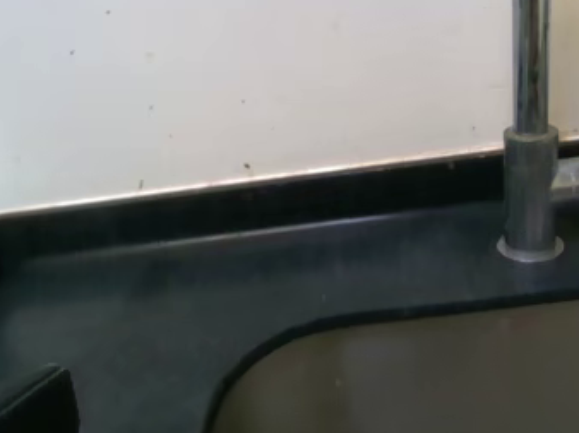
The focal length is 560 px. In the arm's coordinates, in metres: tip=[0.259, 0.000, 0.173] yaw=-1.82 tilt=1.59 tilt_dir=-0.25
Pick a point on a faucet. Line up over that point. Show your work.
Faucet: at (537, 105)
Where the gripper would land: below the picture
Error right in the picture ~ 0.115 m
Error up in the picture ~ 0.304 m
Picture right, in the arm's axes = (cos(yaw), sin(yaw)) = (cos(-1.82), sin(-1.82)) = (-0.247, -0.969)
Picture up, in the arm's axes = (-sin(yaw), cos(yaw)) = (0.969, -0.247)
Move = error right * picture right + error up * picture up = 0.115 * (-0.247, -0.969) + 0.304 * (0.969, -0.247) = (0.266, -0.187) m
New position = tip + move = (0.259, 0.000) + (0.266, -0.187) = (0.525, -0.187) m
Distance to move = sqrt(0.266**2 + (-0.187)**2) = 0.325 m
Already lined up (within 0.02 m)? 0.325 >= 0.02, so no
